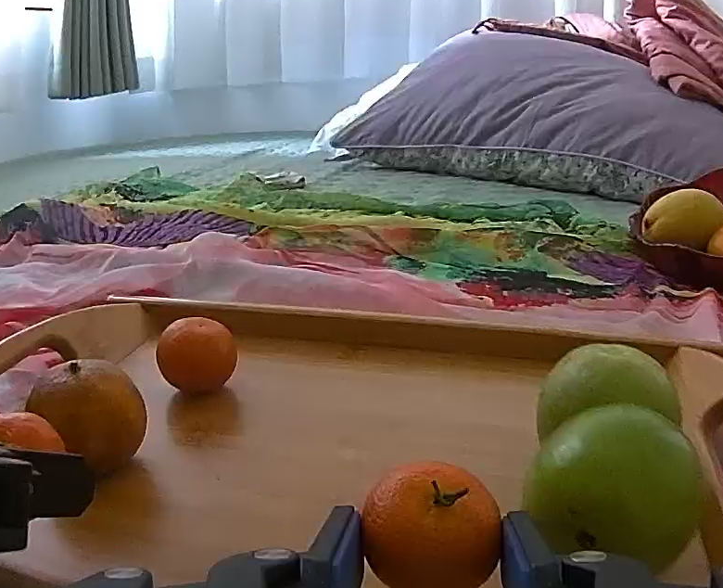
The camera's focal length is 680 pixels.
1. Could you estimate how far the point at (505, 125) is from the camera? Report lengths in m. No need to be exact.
1.01
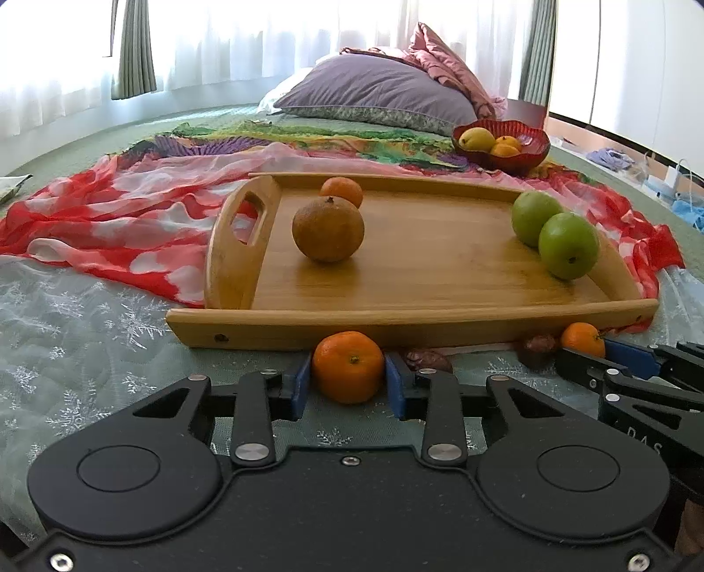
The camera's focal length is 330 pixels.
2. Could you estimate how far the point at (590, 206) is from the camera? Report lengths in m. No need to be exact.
0.46
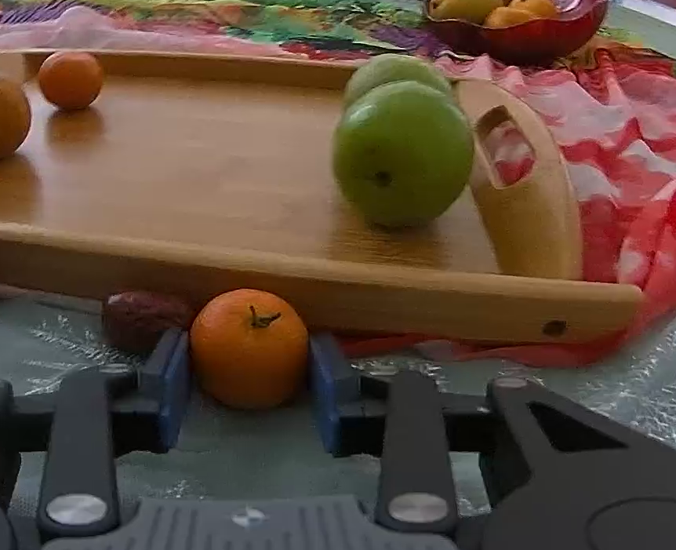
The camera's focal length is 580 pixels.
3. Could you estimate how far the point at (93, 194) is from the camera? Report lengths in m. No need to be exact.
0.24
